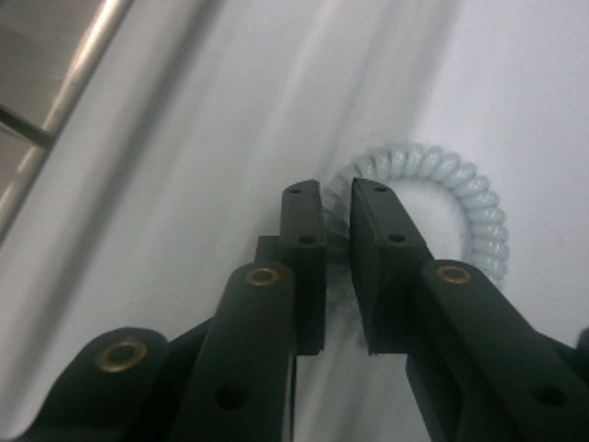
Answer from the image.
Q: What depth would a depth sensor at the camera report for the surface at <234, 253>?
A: 0.112 metres.
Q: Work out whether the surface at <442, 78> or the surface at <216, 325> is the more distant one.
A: The surface at <442, 78>.
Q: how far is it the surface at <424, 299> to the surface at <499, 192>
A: 0.060 metres.
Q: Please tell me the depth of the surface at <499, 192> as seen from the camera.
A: 0.111 metres.
